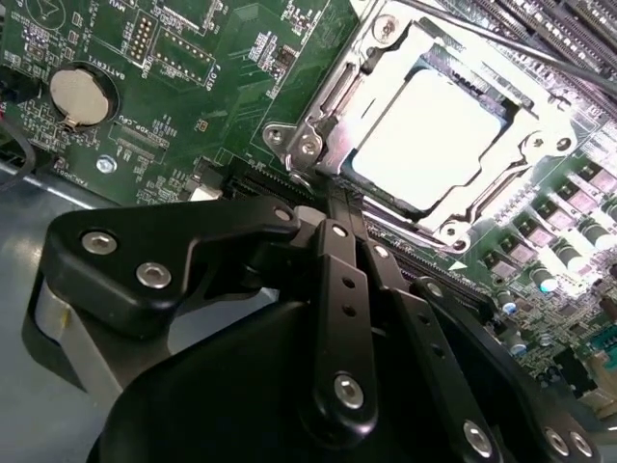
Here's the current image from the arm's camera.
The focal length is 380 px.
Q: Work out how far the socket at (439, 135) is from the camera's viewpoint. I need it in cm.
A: 13.5
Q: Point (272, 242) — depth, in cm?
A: 10.6
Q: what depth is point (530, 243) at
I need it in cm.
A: 16.7
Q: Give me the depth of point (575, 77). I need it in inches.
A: 5.1
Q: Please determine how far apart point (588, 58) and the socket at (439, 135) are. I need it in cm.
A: 5.3
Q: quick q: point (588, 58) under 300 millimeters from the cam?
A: yes
